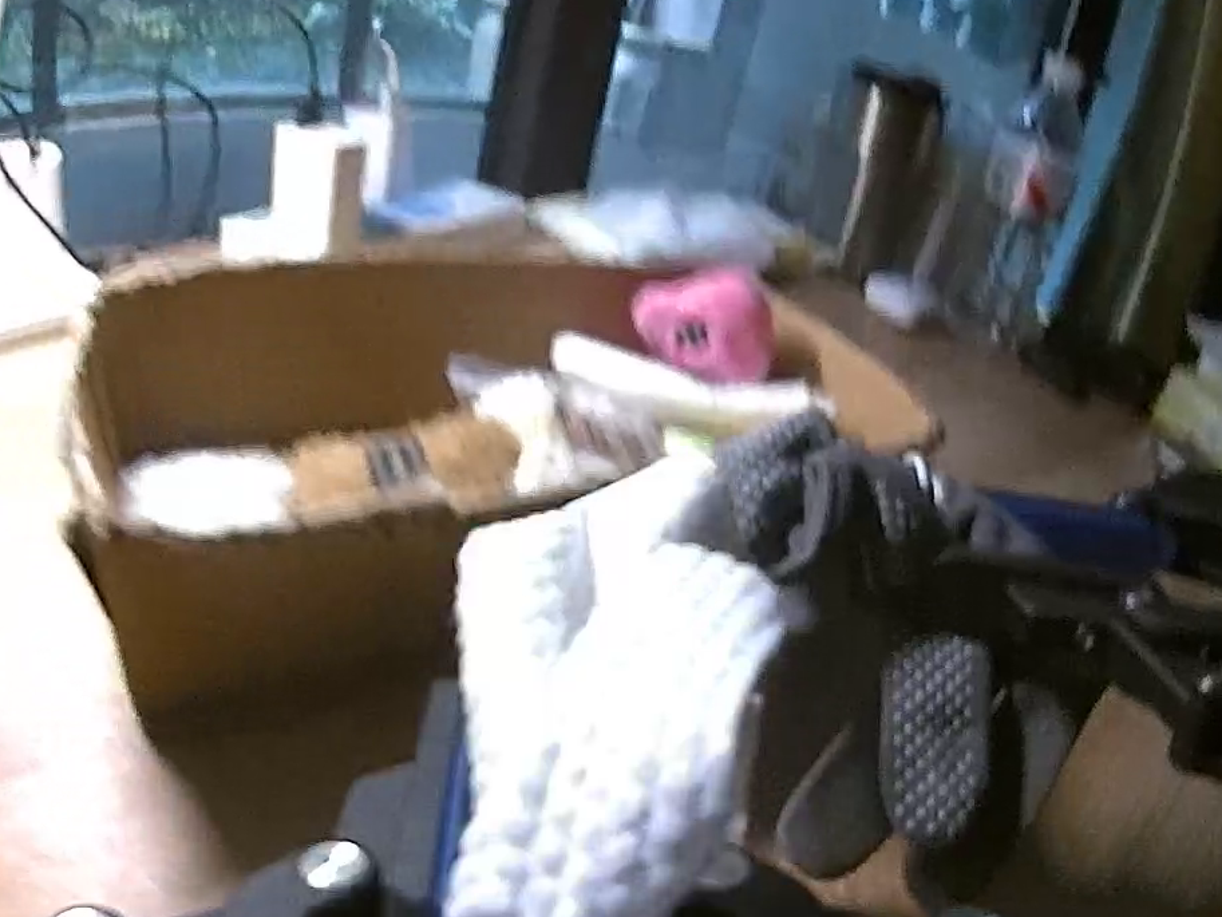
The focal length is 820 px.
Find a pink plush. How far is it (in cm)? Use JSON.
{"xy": [711, 321], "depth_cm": 28.9}
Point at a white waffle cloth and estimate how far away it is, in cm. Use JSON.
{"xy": [615, 648], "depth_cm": 10.0}
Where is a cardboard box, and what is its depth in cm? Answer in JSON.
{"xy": [190, 352], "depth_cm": 25.7}
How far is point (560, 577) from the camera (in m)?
0.121
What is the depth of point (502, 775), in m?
0.085
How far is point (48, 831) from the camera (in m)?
0.157
